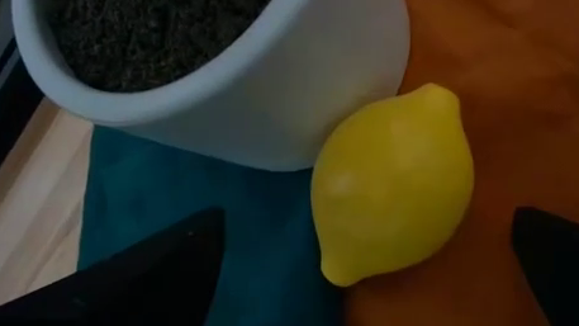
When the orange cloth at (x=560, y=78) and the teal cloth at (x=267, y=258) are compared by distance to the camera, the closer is the orange cloth.
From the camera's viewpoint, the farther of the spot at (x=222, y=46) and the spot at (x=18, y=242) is the spot at (x=18, y=242).
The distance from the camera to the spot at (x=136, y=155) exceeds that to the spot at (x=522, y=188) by 0.078 metres.
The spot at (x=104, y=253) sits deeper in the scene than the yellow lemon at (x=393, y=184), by 0.085 metres.
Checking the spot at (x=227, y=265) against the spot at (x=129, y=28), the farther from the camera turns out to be the spot at (x=227, y=265).
